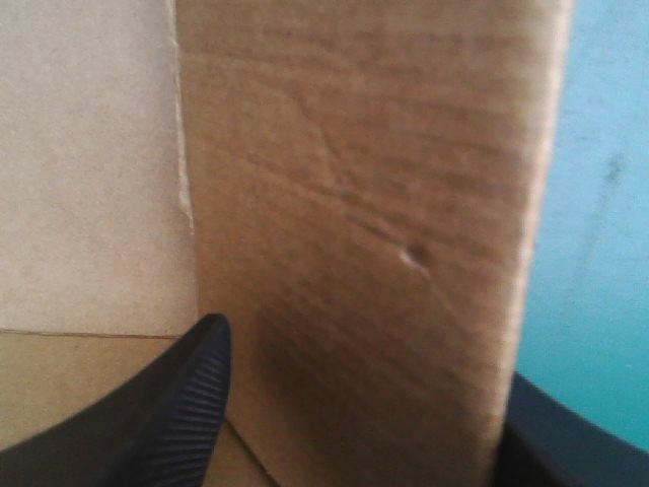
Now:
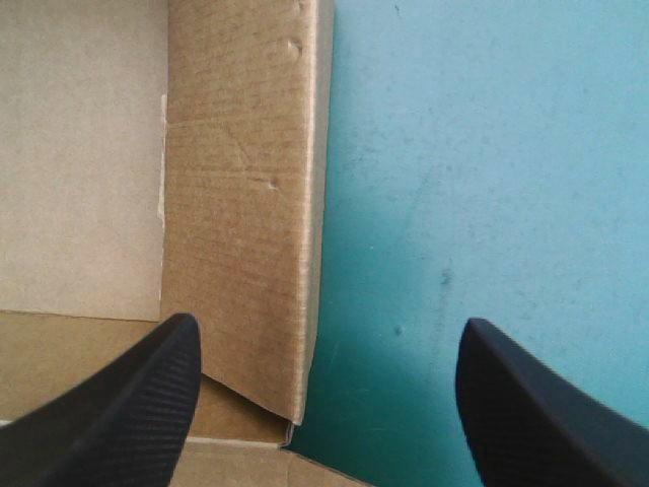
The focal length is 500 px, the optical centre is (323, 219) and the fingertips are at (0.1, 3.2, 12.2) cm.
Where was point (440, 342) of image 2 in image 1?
[588, 261]
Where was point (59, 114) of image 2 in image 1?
out of view
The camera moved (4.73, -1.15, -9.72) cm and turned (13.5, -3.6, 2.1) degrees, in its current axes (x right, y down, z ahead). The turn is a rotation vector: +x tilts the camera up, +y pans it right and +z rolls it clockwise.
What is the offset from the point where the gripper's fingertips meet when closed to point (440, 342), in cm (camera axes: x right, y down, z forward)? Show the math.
Match in image 1: (588, 261)
Lens distortion: small
Without the rotation = (588, 261) rotated by (-13.5, 3.6, -2.1) degrees = (648, 377)
Parallax in x = 648 - 440 = 208 px
Pixels from centre = 648 - 323 = 325 px
Depth = (focal length × move right - pixels from centre × move ahead) / parallax = (500 × 4.73 - 325 × (-9.72)) / 208 = (2365 - (-3159)) / 208 = 5524 / 208 = 26.6 cm
Right of the camera = (x - centre x) × depth / focal length = (440 - 323) × 26.6 / 500 = 6.2 cm
Down from the camera = (y - centre y) × depth / focal length = (342 - 219) × 26.6 / 500 = 6.5 cm
From the fingertips = (right, down, depth) - fingertips = (6.2, 6.5, 26.6) - (0.1, 3.2, 12.2) = (6.1, 3.3, 14.4) cm
Would the fingertips close on that exact spot? no
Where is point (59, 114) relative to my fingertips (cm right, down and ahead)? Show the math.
Match in image 1: out of view, so can't triangulate
Depth ≈ 27.1 cm
Right of the camera ≈ -14.1 cm
Down from the camera ≈ -5.7 cm
From the fingertips = (right, down, depth) - fingertips = (-14.1, -5.7, 27.1) - (0.1, 3.2, 12.2) = (-14.2, -8.9, 14.9) cm
Would the fingertips close on that exact spot? no
